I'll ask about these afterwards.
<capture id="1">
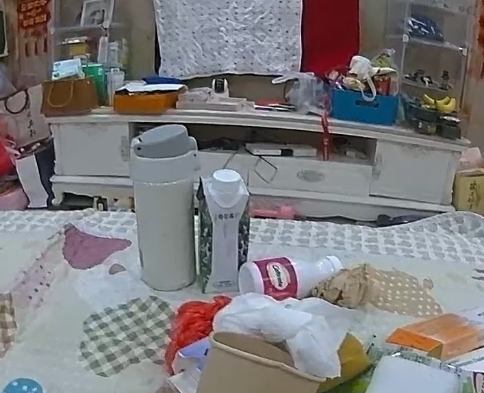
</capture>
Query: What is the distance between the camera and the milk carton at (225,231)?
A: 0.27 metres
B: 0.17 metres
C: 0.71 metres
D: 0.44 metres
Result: D: 0.44 metres
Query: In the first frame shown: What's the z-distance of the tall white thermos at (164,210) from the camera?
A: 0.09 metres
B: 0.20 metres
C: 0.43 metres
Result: C: 0.43 metres
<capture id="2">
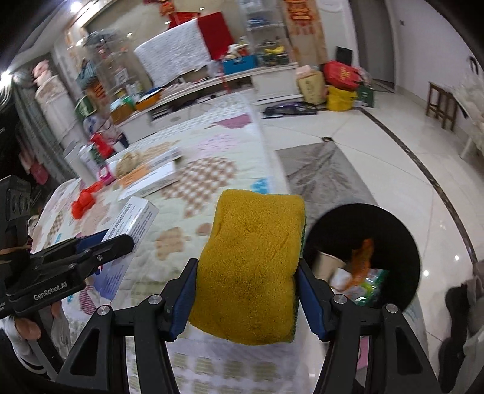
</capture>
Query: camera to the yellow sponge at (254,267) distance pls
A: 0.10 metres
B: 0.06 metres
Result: A: 0.10 metres
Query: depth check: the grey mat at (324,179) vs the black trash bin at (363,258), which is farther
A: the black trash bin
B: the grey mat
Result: B: the grey mat
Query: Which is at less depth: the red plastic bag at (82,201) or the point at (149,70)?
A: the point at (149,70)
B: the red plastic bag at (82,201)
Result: B: the red plastic bag at (82,201)
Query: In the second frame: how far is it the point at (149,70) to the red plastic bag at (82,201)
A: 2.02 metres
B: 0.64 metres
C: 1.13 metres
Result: A: 2.02 metres
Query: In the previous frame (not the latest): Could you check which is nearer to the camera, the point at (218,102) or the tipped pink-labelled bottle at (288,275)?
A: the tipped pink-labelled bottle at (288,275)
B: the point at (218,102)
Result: A: the tipped pink-labelled bottle at (288,275)
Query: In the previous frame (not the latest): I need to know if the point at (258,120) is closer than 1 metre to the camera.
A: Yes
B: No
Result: B: No
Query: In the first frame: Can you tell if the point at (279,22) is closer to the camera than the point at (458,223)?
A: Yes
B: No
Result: B: No
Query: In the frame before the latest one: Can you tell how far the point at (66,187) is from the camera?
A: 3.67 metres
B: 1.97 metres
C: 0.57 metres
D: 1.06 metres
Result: B: 1.97 metres
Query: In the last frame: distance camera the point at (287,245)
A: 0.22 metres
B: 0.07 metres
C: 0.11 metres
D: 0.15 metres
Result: C: 0.11 metres
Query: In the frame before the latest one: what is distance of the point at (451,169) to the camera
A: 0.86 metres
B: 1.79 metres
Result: B: 1.79 metres
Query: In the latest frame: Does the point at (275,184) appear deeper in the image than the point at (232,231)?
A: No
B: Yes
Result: B: Yes
